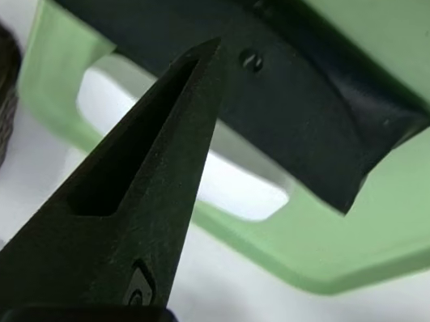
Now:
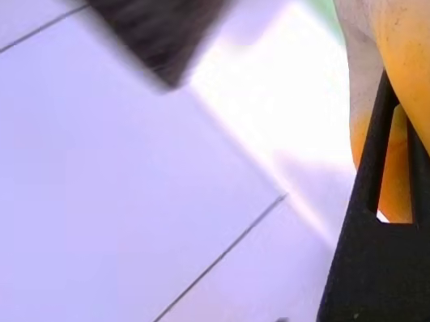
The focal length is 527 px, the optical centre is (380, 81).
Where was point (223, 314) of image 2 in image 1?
out of view
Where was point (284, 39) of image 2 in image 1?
hidden
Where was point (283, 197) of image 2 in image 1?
out of view
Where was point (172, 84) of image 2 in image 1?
out of view
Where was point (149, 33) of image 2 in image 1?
out of view
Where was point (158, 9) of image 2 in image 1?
out of view
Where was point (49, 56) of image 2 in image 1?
out of view
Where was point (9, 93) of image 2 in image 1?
out of view
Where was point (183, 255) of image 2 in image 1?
out of view
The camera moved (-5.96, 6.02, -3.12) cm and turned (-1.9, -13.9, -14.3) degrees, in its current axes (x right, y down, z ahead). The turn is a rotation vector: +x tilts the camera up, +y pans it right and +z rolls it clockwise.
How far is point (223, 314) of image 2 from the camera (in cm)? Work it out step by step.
Match in image 1: out of view, so can't triangulate
Estimated depth ≈ 73.6 cm
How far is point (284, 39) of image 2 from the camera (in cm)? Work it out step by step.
Match in image 1: hidden, so can't triangulate
Estimated depth ≈ 54.2 cm
